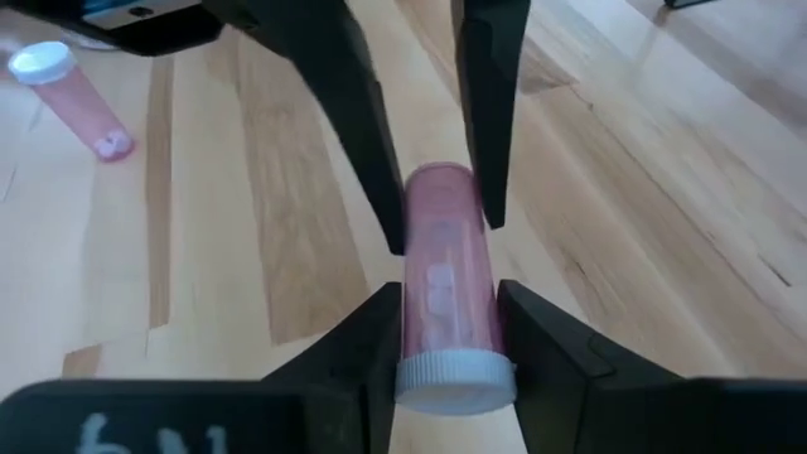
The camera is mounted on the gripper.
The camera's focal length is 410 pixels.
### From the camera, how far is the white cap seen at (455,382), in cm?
Approximately 7.8 cm.

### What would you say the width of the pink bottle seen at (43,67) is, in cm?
It's about 2.4 cm across.

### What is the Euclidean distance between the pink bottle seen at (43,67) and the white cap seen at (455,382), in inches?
I'd say 9.6 in.

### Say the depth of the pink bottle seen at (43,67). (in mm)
194 mm, roughly.

